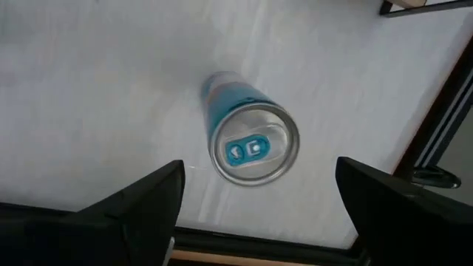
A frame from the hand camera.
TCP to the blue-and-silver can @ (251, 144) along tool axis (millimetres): 27
